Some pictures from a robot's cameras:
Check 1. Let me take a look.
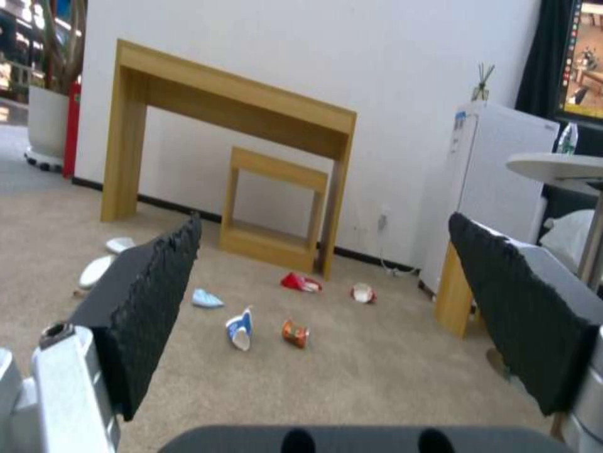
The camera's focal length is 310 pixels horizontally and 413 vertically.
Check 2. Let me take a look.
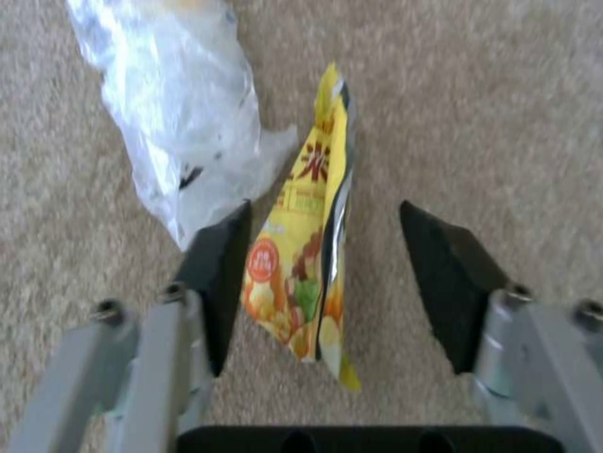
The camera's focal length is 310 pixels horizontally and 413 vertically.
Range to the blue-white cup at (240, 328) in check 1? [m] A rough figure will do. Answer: I'd say 1.0 m.
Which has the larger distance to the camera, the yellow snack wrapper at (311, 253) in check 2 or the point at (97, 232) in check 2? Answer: The point at (97, 232) in check 2 is more distant.
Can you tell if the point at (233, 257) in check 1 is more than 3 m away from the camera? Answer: No.
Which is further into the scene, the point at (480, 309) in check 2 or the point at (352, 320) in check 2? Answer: I think the point at (352, 320) in check 2.
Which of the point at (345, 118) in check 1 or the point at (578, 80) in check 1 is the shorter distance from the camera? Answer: The point at (578, 80) in check 1, it seems.
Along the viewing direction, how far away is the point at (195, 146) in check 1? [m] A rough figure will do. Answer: The camera is 2.3 m from the point at (195, 146) in check 1.
